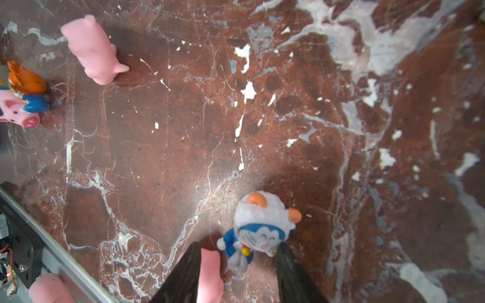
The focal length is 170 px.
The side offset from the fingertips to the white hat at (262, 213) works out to 14 mm to the right.
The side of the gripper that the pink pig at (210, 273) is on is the left.
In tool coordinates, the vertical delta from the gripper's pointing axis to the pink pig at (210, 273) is 27 mm down.
